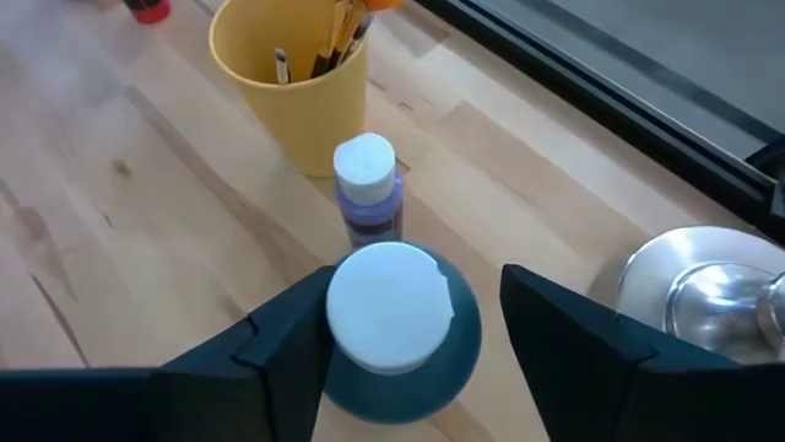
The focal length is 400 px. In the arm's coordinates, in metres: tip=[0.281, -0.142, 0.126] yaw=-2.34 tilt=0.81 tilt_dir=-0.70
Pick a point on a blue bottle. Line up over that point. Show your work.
Blue bottle: pixel (390, 322)
Where the gripper would land: (428, 287)
Offset right in the image: about -0.008 m
Offset up in the image: about -0.015 m
Image right, in the arm's axes = (cos(yaw), sin(yaw)) = (cos(-2.34), sin(-2.34)) = (-0.696, -0.718)
Image up, in the arm's axes = (-sin(yaw), cos(yaw)) = (0.718, -0.696)
Move = offset right * image right + offset up * image up = -0.008 * (-0.696, -0.718) + (-0.015) * (0.718, -0.696) = (-0.005, 0.016) m
New position = tip + move = (0.281, -0.142) + (-0.005, 0.016) = (0.276, -0.126) m
Length of the move = sqrt((-0.005)^2 + 0.016^2) = 0.017 m
Lined up before moving (within 0.02 m)? 0.017 < 0.02, so yes
